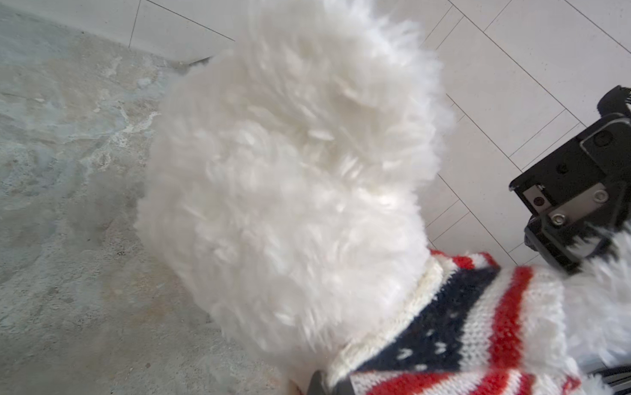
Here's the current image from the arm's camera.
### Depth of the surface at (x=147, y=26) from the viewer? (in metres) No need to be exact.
0.58 metres

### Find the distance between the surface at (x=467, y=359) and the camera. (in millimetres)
87 millimetres

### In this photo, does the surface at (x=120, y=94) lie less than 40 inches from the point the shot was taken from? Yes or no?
yes

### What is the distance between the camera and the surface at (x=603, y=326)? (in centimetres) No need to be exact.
9 centimetres

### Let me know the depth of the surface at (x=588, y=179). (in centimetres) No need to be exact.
16 centimetres

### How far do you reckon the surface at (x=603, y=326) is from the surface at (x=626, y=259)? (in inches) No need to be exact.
1 inch

